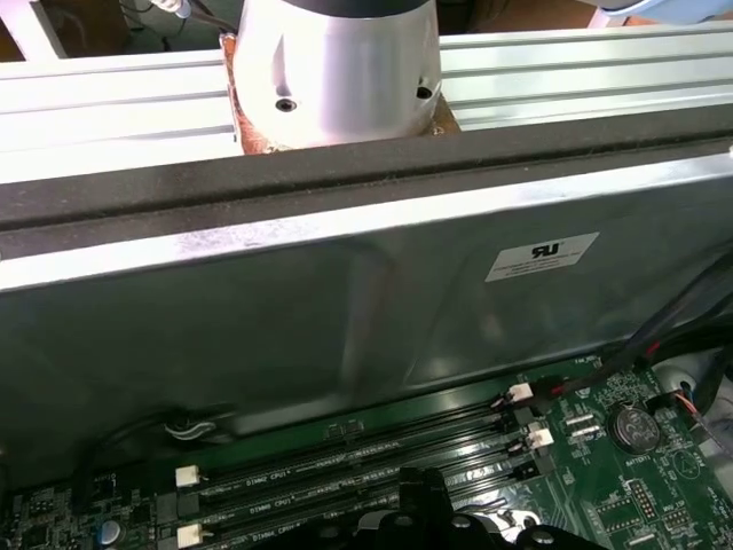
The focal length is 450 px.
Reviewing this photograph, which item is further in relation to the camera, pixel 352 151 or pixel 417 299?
pixel 417 299

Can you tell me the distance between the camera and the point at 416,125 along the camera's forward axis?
30.3 cm

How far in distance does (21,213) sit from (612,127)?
0.104m

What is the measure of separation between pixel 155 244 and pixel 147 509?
0.156 m

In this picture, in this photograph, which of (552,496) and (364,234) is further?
(552,496)

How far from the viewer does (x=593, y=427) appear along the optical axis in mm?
213

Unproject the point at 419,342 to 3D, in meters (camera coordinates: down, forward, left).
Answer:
(0.021, 0.158, -0.018)

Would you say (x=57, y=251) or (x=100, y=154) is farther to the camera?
(x=100, y=154)

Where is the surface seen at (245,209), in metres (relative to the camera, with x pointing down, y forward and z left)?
(-0.011, 0.072, 0.019)

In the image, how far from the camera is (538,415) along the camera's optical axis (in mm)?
195

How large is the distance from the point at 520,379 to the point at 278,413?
0.115m

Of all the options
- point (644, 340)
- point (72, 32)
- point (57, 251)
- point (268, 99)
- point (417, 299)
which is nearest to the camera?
point (57, 251)

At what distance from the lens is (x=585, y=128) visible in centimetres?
8.8

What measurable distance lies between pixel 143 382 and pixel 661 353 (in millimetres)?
257

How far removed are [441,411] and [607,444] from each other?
0.262ft

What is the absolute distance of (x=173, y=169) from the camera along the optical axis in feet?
0.237

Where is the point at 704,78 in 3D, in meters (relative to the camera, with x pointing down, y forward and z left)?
(-0.186, 0.412, -0.311)

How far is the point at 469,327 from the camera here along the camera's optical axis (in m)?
0.158

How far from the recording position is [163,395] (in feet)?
0.472

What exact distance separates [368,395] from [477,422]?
5.4 centimetres

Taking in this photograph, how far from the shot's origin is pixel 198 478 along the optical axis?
0.171 metres

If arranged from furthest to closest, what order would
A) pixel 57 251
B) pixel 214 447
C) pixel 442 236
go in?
1. pixel 214 447
2. pixel 442 236
3. pixel 57 251

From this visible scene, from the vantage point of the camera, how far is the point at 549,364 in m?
0.226
